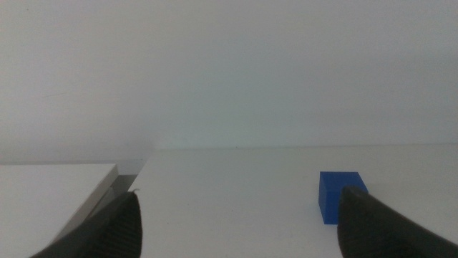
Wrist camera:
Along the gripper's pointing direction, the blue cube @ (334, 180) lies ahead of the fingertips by 0.277m.
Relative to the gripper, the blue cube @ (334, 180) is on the right.
